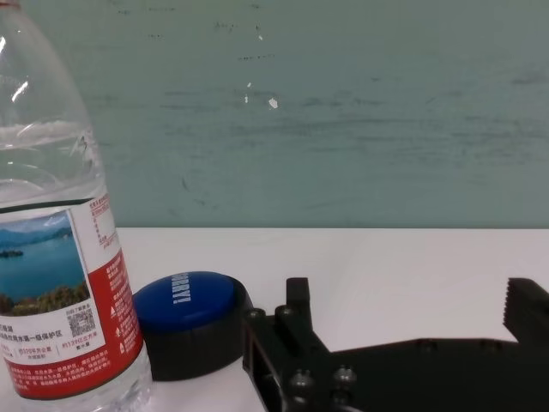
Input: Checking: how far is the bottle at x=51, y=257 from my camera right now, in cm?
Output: 21.6
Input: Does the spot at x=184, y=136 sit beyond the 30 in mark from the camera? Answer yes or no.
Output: No
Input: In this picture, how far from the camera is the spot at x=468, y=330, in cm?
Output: 32.1
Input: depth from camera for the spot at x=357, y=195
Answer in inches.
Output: 19.4
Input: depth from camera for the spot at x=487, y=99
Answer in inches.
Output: 17.0
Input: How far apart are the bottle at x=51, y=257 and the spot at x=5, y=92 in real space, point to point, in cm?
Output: 6.8
